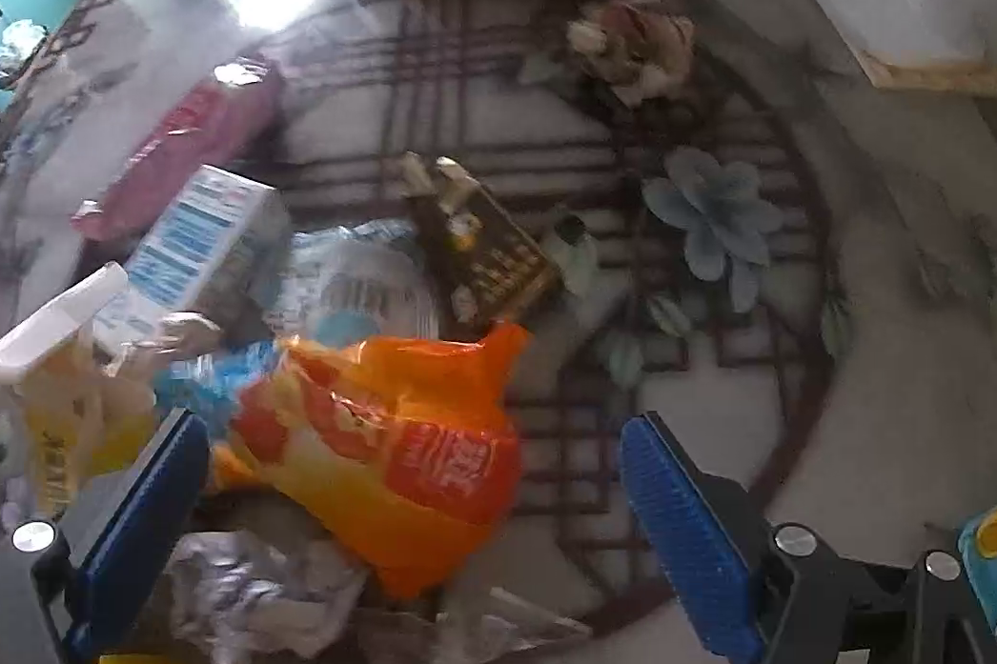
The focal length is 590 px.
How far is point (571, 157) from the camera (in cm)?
29.8
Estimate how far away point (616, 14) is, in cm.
27.5
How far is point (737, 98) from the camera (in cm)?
29.8
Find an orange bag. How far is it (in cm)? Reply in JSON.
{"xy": [394, 441], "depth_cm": 18.7}
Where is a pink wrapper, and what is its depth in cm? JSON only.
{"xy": [234, 102], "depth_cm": 31.6}
